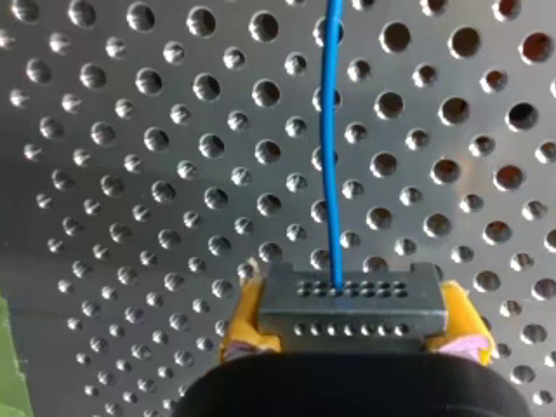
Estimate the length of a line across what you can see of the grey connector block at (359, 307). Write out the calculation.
Real size ~ 3.7 cm
Edge pixels: (259, 309), (443, 307)
Apparent size = sqrt((443 - 259)**2 + (309 - 307)**2) = 184 px
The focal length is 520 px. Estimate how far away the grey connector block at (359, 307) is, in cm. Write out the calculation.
Distance = focal length * real size / apparent size = 520 * 3.7 / 184 = 10.5 cm
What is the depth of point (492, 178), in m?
0.169
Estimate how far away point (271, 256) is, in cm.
20.1
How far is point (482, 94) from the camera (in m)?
0.158
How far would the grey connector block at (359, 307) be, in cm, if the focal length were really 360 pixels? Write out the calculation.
Distance = focal length * real size / apparent size = 360 * 3.7 / 184 = 7.2 cm
